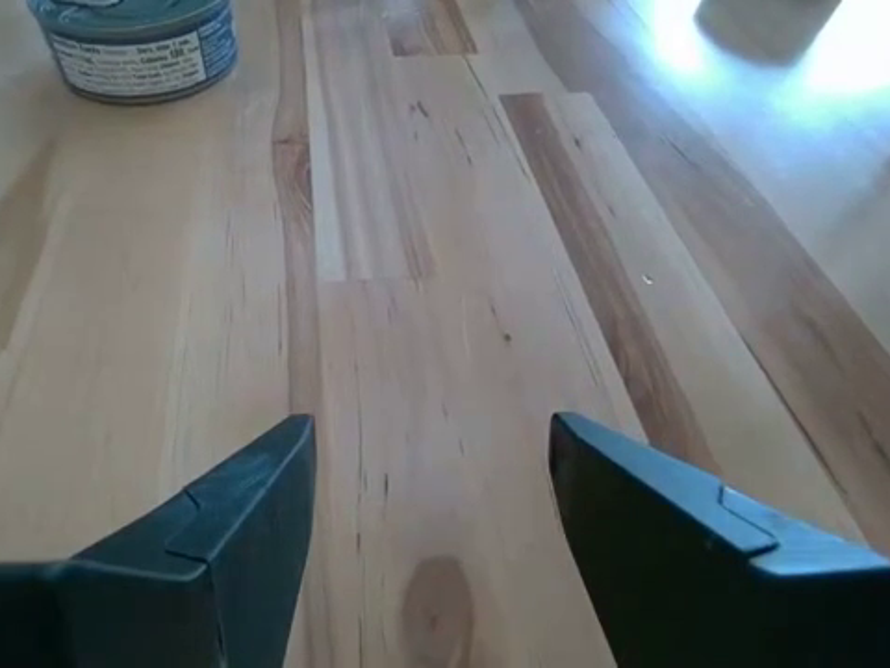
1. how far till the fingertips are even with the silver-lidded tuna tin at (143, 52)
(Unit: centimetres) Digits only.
17.9
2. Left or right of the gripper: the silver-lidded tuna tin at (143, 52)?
left
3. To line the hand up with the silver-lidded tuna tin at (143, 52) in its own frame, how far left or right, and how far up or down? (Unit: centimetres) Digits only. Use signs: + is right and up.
[-11.2, 7.8]
